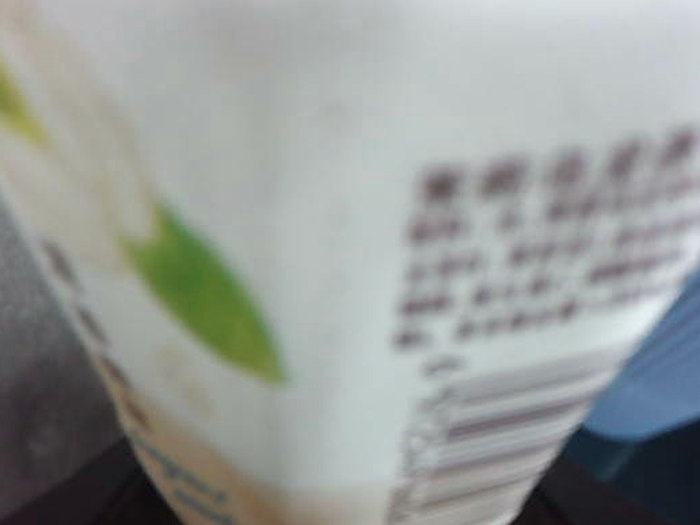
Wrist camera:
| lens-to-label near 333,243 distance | 4.7 centimetres |
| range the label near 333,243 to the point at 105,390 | 16.7 centimetres |
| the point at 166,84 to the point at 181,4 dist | 0.5 centimetres |
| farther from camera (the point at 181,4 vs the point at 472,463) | the point at 472,463 |
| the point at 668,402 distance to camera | 17.6 centimetres |
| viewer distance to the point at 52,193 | 4.9 centimetres |
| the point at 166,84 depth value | 4.3 centimetres |
